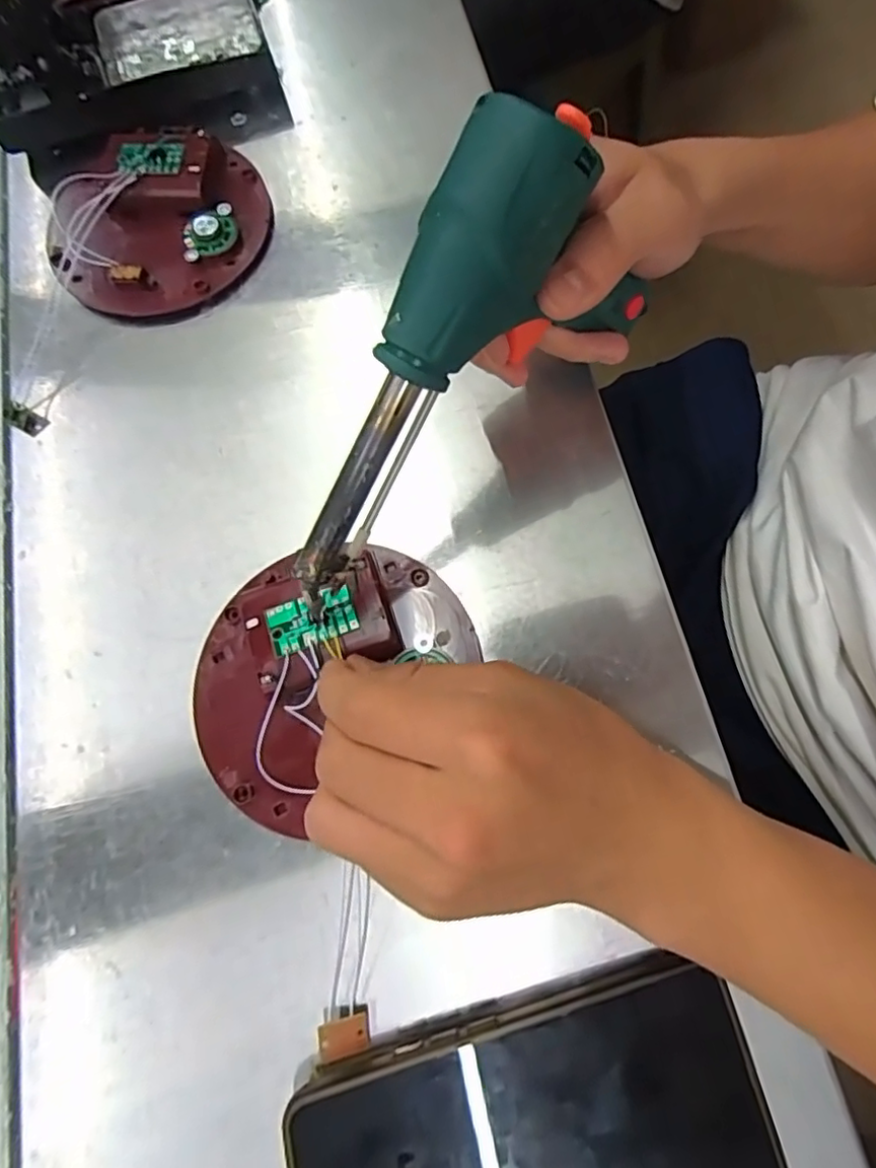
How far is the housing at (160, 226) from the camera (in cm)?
34.2
